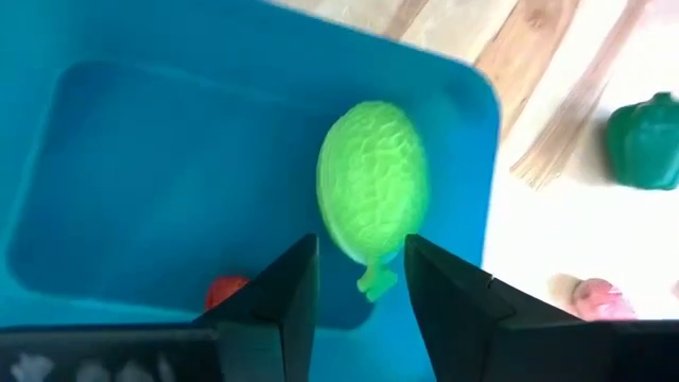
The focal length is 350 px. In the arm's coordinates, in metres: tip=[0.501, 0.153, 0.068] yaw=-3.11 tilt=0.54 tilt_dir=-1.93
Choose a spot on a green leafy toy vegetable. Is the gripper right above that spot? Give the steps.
Green leafy toy vegetable: at (373, 191)
Spot straight below the gripper: (342, 246)
Gap right in the picture ≈ 0.009 m
Gap up in the picture ≈ 0.022 m
Picture right, in the arm's axes = (cos(yaw), sin(yaw)) = (cos(-3.11), sin(-3.11)) = (-1.000, -0.032)
Picture up, in the arm's axes = (-sin(yaw), cos(yaw)) = (0.032, -1.000)
Move = gap right × picture right + gap up × picture up = 0.009 × (-1.000, -0.032) + 0.022 × (0.032, -1.000) = (-0.008, -0.022) m
Goal = tip + move = (0.501, 0.153) + (-0.008, -0.022) = (0.493, 0.131) m
Length of the move = √((-0.008)² + (-0.022)²) = 0.023 m
Lined up (within 0.02 m)? 0.023 ≥ 0.02, so no
